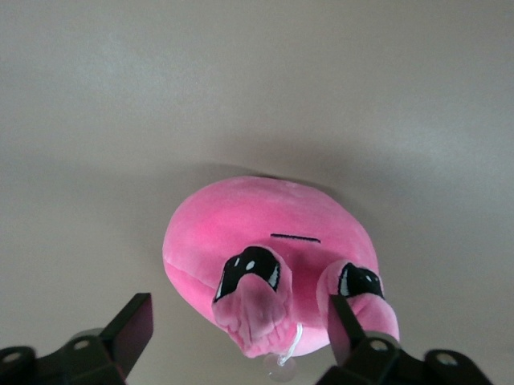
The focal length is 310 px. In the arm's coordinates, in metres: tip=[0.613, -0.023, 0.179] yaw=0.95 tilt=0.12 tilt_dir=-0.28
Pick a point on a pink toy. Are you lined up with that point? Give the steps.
Pink toy: at (258, 249)
Spot straight below the gripper: (240, 304)
Gap right in the picture ≈ 0.012 m
Gap up in the picture ≈ 0.023 m
Picture right, in the arm's axes = (cos(yaw), sin(yaw)) = (cos(0.95), sin(0.95)) = (0.582, 0.813)
Picture up, in the arm's axes = (-sin(yaw), cos(yaw)) = (-0.813, 0.582)
Move = gap right × picture right + gap up × picture up = 0.012 × (0.582, 0.813) + 0.023 × (-0.813, 0.582) = (-0.012, 0.023) m
New position = tip + move = (0.613, -0.023) + (-0.012, 0.023) = (0.601, 0.000) m
Distance to move = √((-0.012)² + 0.023²) = 0.026 m
Lined up (within 0.02 m)? 0.026 ≥ 0.02, so no
